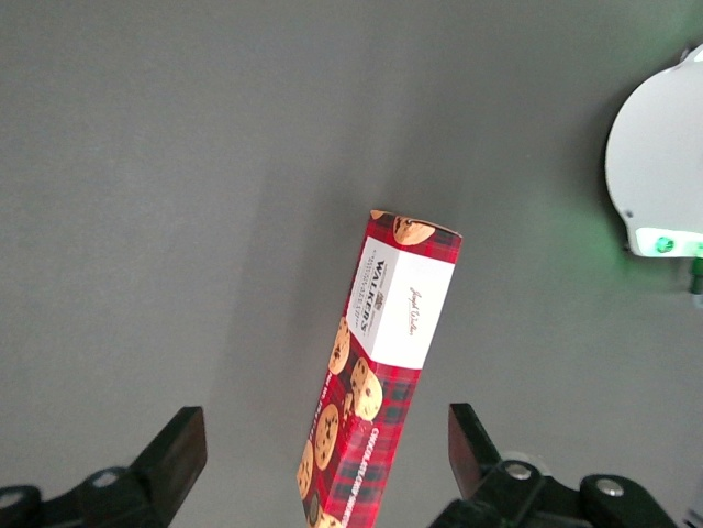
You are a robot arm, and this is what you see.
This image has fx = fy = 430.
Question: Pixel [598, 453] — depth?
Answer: ~46.0 cm

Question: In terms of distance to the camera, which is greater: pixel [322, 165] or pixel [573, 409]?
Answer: Pixel [573, 409]

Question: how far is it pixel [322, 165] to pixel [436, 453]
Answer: ~29.1 cm

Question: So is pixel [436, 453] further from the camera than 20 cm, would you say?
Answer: Yes

